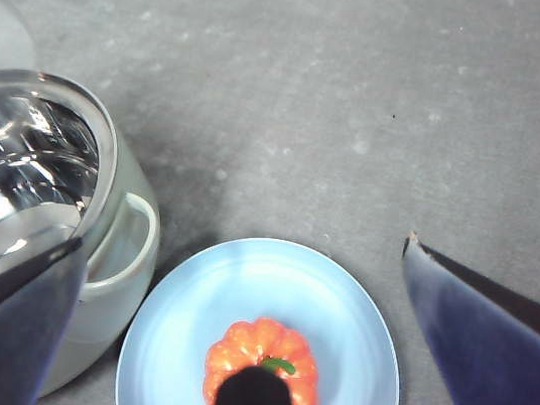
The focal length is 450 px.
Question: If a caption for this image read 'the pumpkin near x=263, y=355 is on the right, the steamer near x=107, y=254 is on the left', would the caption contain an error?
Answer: No.

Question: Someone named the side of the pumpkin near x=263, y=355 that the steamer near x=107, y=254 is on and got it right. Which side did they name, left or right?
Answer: Left.

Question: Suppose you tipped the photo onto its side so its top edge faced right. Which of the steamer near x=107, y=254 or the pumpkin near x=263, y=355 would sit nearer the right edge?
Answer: The steamer.

